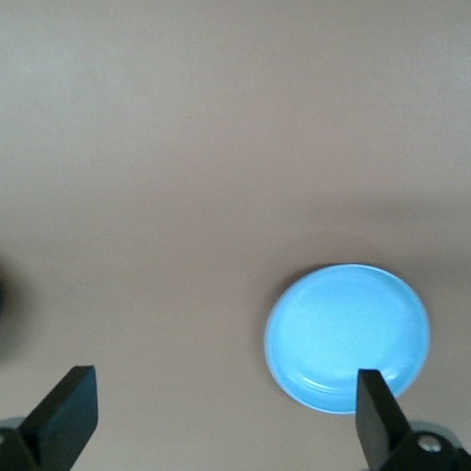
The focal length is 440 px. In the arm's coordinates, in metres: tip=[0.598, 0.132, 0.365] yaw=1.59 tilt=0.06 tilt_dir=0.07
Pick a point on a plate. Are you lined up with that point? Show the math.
Plate: at (348, 336)
Spot straight below the gripper: (246, 212)
Gap right in the picture ≈ 0.122 m
Gap up in the picture ≈ -0.158 m
Picture right, in the arm's axes = (cos(yaw), sin(yaw)) = (cos(1.59), sin(1.59)) = (-0.019, 1.000)
Picture up, in the arm's axes = (-sin(yaw), cos(yaw)) = (-1.000, -0.019)
Move = gap right × picture right + gap up × picture up = 0.122 × (-0.019, 1.000) + (-0.158) × (-1.000, -0.019) = (0.156, 0.125) m
New position = tip + move = (0.598, 0.132) + (0.156, 0.125) = (0.754, 0.257) m
Length of the move = √(0.156² + 0.125²) = 0.200 m
Lined up (within 0.02 m)? 0.200 ≥ 0.02, so no
